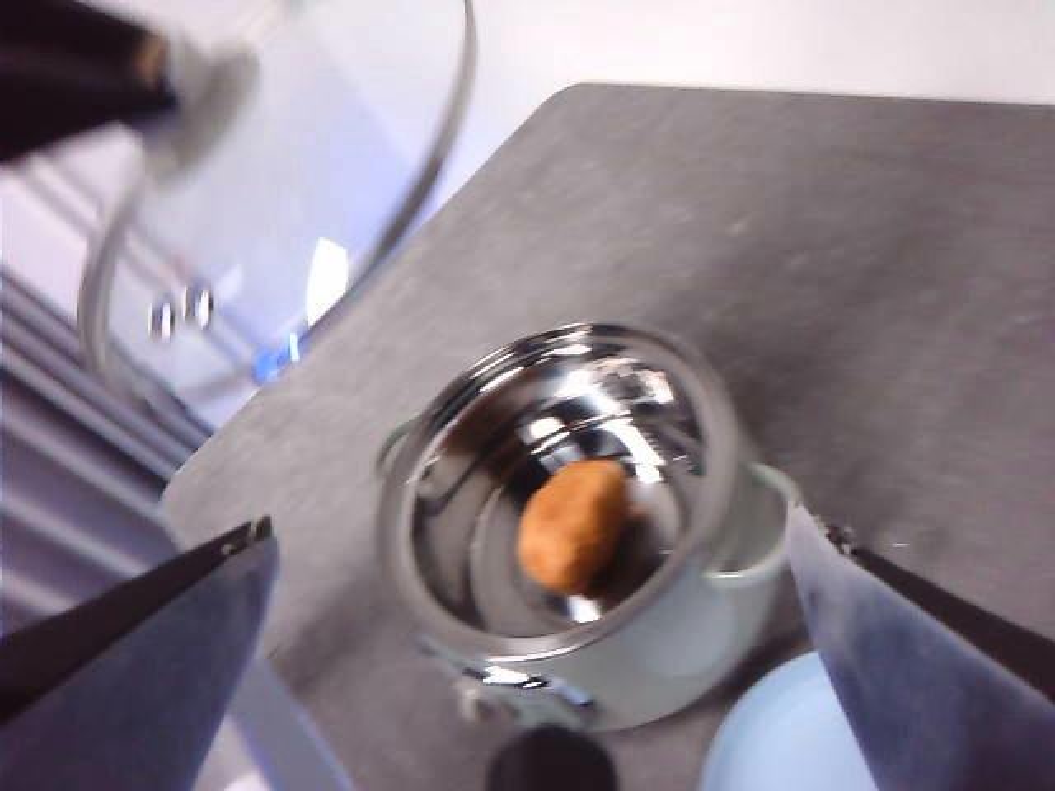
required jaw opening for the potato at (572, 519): 0.061 m.
